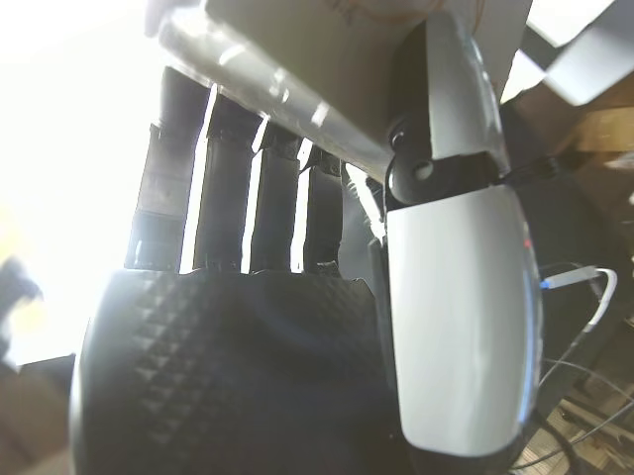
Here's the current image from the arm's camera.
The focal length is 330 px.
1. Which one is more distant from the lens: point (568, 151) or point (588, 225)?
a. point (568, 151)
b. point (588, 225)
a
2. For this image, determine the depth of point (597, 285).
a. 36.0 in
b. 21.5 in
a
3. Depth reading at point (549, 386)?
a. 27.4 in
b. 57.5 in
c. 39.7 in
c
